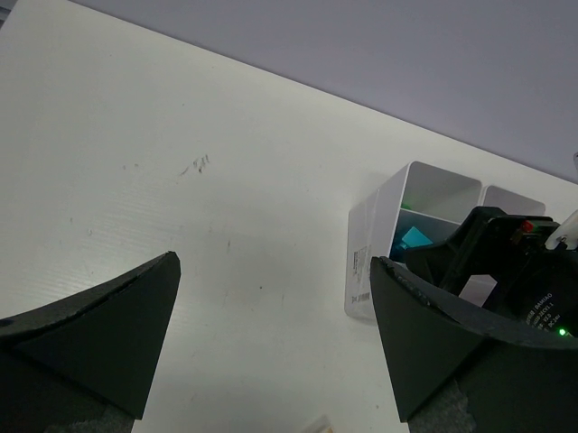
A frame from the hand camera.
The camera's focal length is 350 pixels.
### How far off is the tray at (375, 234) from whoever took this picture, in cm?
The tray at (375, 234) sits 39.0cm from the camera.

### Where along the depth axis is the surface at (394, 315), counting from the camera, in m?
Looking through the camera, the surface at (394, 315) is about 0.118m away.

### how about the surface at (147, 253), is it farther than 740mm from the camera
Nope

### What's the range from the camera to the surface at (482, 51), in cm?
Seen from the camera, the surface at (482, 51) lies at a depth of 43.4cm.

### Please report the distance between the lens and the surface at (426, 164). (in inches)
From the viewpoint of this photo, the surface at (426, 164) is 14.3in away.

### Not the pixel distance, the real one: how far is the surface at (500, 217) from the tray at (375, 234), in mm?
The tray at (375, 234) lies at a distance from the surface at (500, 217) of about 165mm.

